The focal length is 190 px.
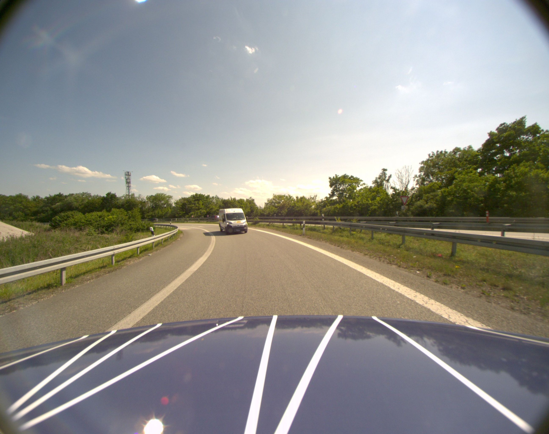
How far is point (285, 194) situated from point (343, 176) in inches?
840

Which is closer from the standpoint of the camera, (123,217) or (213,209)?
(123,217)

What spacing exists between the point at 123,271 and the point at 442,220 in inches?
848

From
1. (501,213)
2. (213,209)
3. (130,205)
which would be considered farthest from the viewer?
(130,205)

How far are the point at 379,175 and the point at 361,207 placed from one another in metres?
6.70

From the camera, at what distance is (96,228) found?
94.5 feet

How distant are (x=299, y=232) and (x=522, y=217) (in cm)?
1485

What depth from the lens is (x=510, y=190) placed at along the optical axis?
549 inches

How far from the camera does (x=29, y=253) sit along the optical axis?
15.2m

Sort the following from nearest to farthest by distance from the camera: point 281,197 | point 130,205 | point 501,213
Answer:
point 501,213 < point 281,197 < point 130,205

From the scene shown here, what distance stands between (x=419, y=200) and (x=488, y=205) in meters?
6.32

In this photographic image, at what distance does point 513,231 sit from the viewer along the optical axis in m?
6.20

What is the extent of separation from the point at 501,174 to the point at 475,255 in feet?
62.8

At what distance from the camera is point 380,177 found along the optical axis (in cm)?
2970

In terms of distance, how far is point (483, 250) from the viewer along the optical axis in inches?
195

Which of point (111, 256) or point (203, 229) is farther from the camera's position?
point (203, 229)

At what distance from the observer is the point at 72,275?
6.96 m

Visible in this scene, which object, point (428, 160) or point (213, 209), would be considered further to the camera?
point (213, 209)

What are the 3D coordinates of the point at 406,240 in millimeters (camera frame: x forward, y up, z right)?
(8616, -959, 5843)

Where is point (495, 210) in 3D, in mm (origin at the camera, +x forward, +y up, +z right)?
(14325, 668, 16376)

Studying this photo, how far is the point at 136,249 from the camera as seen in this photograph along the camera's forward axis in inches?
351

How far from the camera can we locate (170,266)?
7373 mm

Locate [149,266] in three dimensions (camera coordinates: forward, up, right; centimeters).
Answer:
(743, -183, -488)
